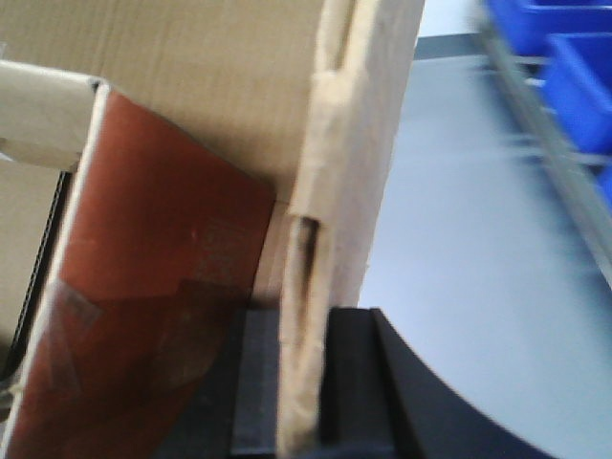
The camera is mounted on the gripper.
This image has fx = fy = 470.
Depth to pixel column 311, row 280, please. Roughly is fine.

about 8 centimeters

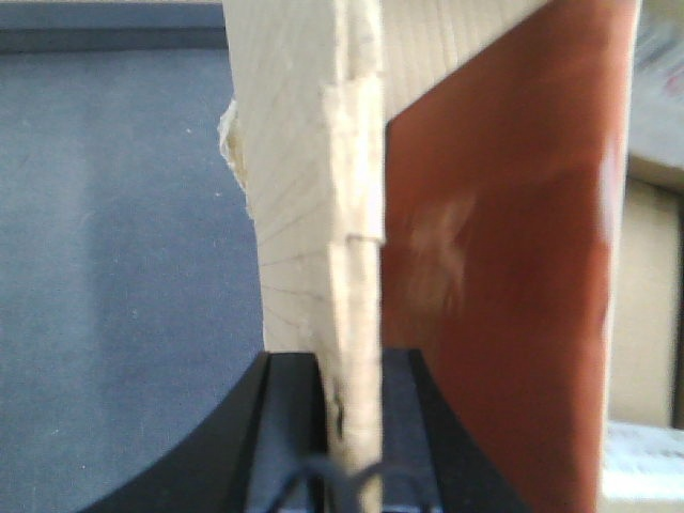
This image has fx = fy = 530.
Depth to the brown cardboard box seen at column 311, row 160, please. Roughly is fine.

about 10 centimeters

